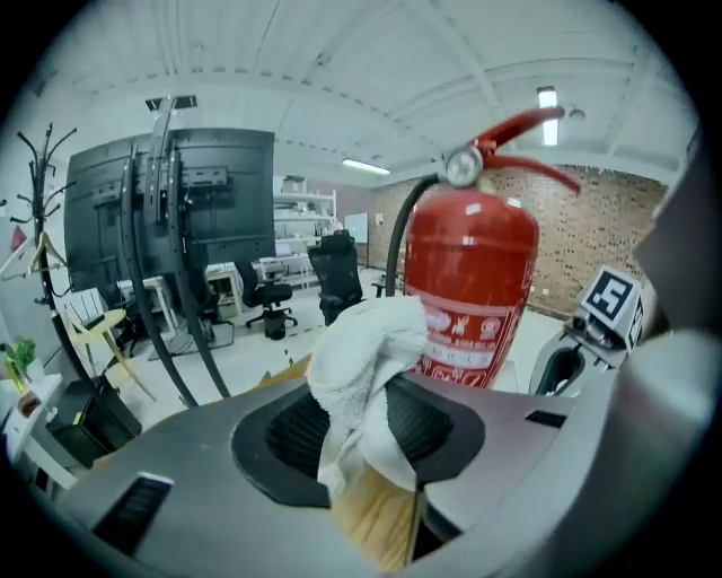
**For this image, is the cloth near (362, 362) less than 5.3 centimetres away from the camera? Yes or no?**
No.

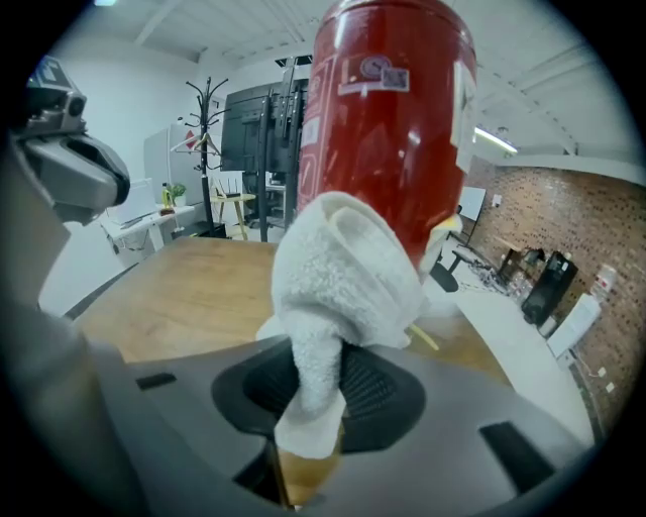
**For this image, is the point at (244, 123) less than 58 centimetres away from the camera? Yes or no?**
No.

